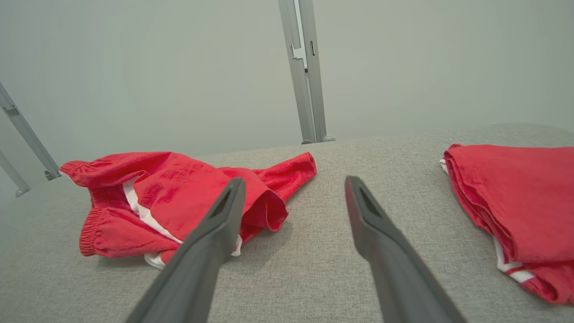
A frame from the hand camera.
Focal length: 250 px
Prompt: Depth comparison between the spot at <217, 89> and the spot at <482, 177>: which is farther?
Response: the spot at <217, 89>

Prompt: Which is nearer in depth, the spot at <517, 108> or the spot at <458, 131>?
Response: the spot at <458, 131>

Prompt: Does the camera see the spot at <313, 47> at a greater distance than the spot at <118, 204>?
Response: yes

